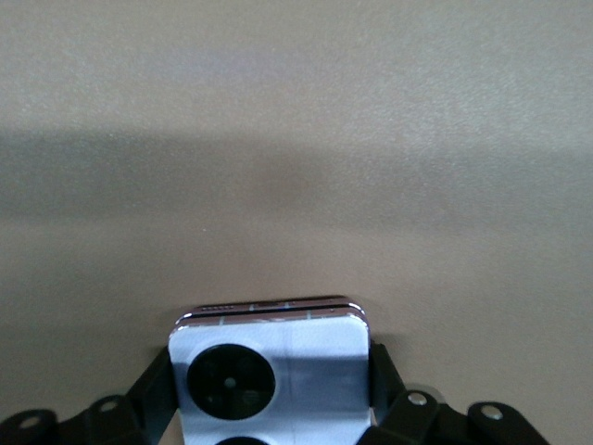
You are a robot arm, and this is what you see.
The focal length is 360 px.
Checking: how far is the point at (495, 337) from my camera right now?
14.6 centimeters
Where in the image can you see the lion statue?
This photo doesn't show any lion statue.
